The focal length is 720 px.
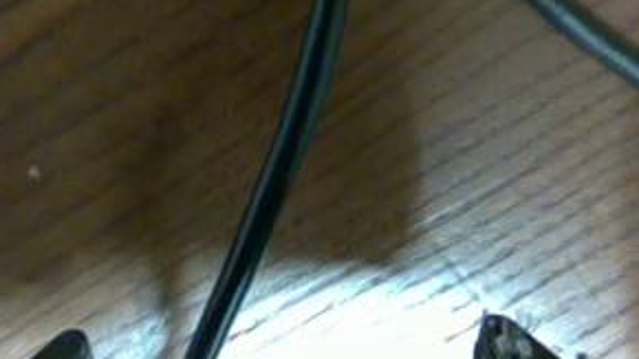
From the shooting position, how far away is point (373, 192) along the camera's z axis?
116mm

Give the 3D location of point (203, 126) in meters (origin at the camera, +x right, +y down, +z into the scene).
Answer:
(-0.018, -0.008, 0.110)

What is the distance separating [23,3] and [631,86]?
0.096 m

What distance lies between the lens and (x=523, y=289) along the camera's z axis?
0.403ft

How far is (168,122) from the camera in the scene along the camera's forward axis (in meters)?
0.110

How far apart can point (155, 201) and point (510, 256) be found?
0.059 metres

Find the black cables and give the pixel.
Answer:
(307, 124)

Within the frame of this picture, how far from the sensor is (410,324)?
12.2 cm

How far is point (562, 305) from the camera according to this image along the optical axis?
12.4 centimetres

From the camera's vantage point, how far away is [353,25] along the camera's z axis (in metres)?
0.109

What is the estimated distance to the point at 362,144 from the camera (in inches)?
4.48

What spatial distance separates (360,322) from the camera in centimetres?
12.1

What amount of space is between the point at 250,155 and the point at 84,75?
1.11 inches

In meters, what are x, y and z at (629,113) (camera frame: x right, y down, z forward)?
(0.049, -0.011, 0.117)
